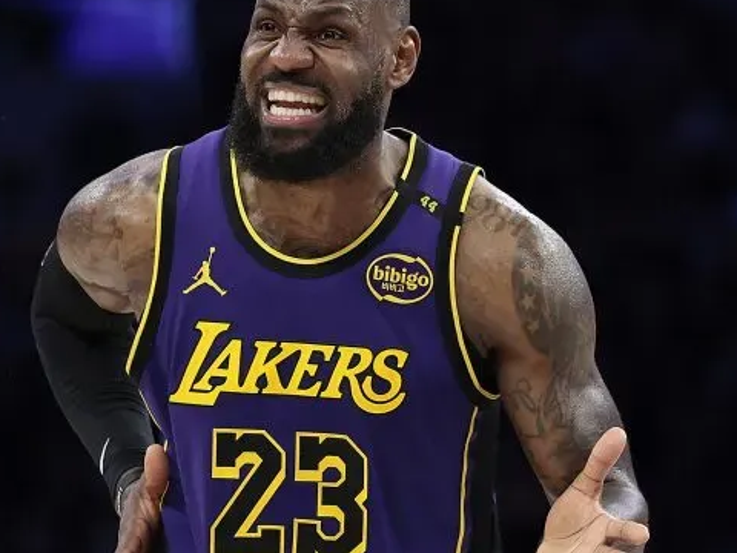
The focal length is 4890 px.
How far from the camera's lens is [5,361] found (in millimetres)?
24703

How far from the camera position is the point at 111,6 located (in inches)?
1134

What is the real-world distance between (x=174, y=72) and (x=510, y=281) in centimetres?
1924

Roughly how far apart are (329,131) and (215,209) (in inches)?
13.1

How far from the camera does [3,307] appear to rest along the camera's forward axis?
25.0 m

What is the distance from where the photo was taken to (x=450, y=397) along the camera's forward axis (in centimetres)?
859

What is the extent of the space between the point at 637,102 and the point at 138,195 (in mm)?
20293

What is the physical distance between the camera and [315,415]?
847 cm

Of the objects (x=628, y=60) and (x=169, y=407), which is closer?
(x=169, y=407)

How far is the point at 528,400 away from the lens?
28.6 feet

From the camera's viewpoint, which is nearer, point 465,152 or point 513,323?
point 513,323

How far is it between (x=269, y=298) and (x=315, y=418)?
0.84ft

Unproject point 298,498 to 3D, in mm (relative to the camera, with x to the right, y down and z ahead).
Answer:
(-121, 384, 8455)

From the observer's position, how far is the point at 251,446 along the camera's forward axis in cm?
850

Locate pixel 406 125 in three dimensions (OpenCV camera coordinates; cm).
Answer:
(21, -84, 2703)

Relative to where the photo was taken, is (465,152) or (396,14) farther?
(465,152)

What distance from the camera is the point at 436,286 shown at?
8.60m

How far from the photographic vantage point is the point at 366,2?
8.63 m

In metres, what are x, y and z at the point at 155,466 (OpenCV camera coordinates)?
(-0.38, 0.34, 8.65)

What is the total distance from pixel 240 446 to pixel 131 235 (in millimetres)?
626

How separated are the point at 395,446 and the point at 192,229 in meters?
0.59
